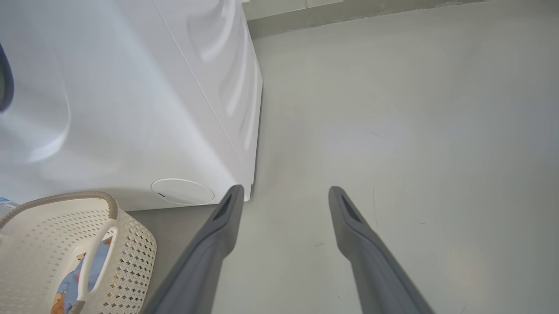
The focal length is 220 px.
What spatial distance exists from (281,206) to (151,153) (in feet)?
0.80

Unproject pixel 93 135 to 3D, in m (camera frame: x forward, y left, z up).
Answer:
(0.257, 0.231, 0.026)

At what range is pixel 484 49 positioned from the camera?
55.9cm

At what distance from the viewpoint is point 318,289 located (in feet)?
1.06

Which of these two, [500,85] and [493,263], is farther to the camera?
[500,85]

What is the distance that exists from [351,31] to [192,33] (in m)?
0.68

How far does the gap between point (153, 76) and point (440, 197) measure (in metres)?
0.45

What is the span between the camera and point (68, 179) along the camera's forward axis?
0.34 metres

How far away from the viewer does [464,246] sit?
0.31 metres

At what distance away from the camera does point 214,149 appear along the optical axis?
0.29 metres

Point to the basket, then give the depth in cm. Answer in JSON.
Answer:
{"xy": [131, 257], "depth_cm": 33.5}

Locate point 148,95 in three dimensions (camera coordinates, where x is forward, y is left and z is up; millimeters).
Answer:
(211, 132, 61)

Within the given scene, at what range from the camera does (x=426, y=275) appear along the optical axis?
0.30 meters

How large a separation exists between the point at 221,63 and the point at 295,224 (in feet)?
1.00

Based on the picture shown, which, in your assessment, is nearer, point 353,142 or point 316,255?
point 316,255

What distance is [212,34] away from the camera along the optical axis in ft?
1.04

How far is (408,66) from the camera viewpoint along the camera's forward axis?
22.80 inches

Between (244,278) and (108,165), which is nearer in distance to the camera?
(108,165)
